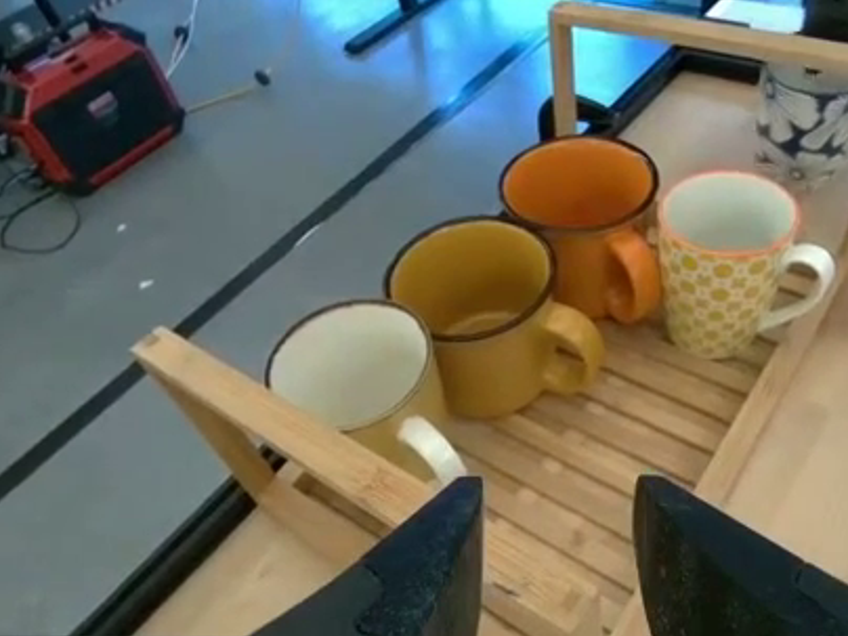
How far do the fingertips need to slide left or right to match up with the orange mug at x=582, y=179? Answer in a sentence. Relative to the jaws, the side-to-side position of the orange mug at x=582, y=179 is 5.6 centimeters to the right.
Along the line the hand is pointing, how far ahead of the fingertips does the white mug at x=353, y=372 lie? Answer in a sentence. Along the gripper's pointing direction, the white mug at x=353, y=372 lies ahead of the fingertips by 25.8 centimeters.
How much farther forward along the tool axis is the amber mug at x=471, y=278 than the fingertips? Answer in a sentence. The fingertips would draw level with the amber mug at x=471, y=278 after a forward move of 38.5 centimeters.
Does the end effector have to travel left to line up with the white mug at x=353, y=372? yes
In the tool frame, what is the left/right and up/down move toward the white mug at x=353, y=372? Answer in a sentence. The alignment correction needed for the white mug at x=353, y=372 in gripper coordinates is 8.8 centimeters to the left and 6.7 centimeters down.
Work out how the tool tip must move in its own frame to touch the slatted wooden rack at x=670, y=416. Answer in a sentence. In the end effector's frame, the offset from the fingertips to the slatted wooden rack at x=670, y=416 is 11.0 centimeters to the right, 12.4 centimeters down and 33.3 centimeters forward.
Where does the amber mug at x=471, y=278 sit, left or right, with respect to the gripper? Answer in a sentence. Relative to my fingers, the amber mug at x=471, y=278 is on my left.
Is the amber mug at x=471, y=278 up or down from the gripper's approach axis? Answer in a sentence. To aim directly at the amber mug at x=471, y=278, the end effector must shift, in its own frame, down.
